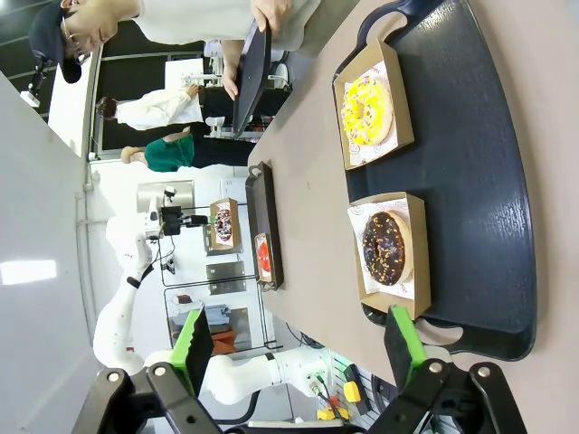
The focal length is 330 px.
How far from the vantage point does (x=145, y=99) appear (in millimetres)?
2275

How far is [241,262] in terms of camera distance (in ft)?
15.200

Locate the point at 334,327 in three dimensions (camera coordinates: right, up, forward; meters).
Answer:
(0.089, -0.207, 0.640)

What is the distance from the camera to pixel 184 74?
12.282 feet

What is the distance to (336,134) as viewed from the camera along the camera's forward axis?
1.839ft

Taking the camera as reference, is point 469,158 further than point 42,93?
No

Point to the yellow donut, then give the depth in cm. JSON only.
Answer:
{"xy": [366, 108], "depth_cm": 39.7}

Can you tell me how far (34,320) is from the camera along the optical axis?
7.494 ft

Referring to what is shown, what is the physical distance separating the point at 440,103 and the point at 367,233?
19.2 cm

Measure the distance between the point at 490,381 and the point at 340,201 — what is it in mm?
498

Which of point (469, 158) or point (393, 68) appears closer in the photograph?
point (469, 158)

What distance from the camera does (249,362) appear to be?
1010 millimetres

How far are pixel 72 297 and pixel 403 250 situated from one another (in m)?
4.104

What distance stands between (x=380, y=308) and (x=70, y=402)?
3.637 meters

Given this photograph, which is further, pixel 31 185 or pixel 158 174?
pixel 158 174

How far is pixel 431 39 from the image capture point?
0.997ft

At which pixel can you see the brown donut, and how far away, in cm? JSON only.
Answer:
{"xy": [388, 247], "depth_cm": 38.5}

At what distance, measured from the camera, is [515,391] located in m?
0.239

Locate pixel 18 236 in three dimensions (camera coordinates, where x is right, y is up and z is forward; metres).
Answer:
(-2.421, -0.097, 2.214)
